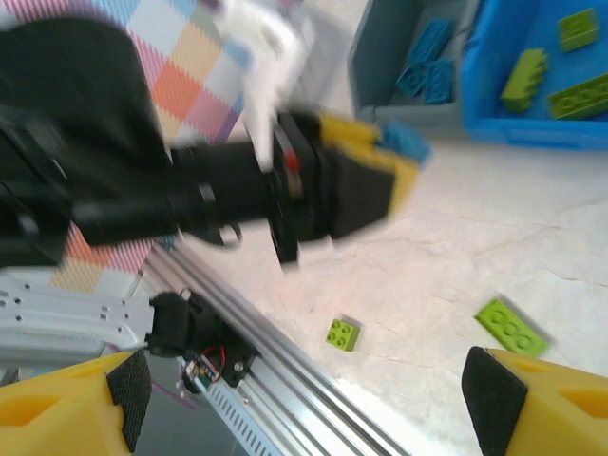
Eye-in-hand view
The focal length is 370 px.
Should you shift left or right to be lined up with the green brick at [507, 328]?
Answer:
right
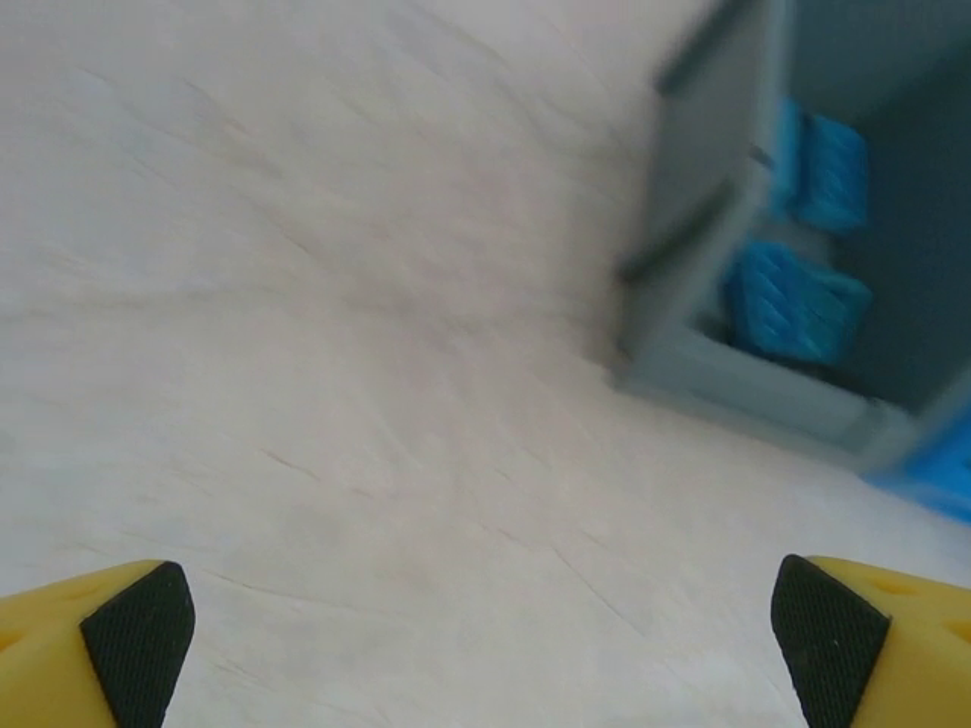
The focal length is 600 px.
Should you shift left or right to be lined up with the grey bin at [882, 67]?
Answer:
right
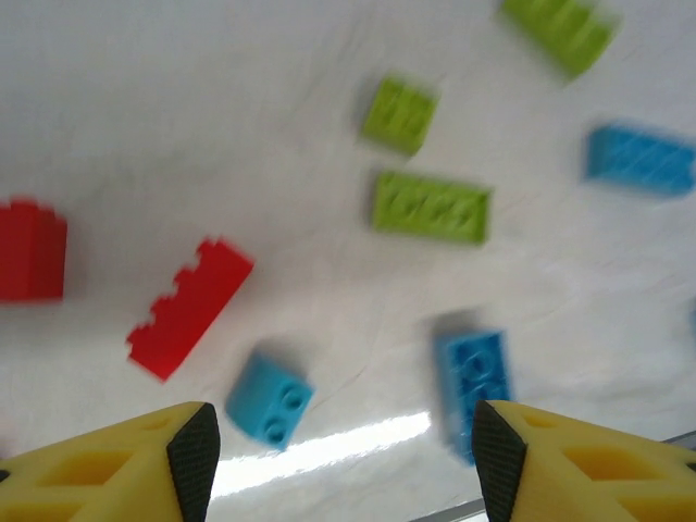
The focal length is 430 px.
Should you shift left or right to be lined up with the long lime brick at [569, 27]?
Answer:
right
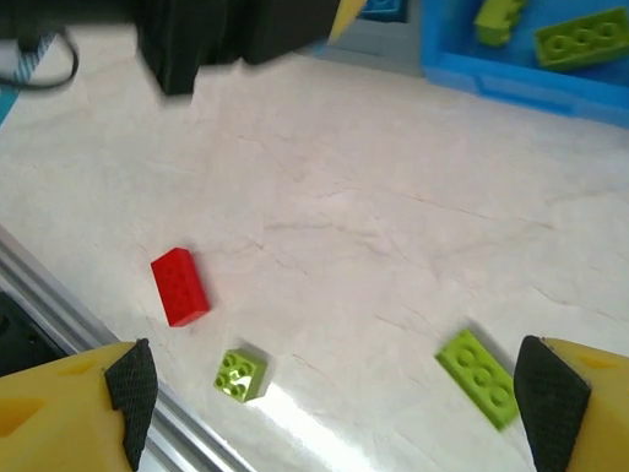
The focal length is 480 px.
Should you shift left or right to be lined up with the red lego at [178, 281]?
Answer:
left
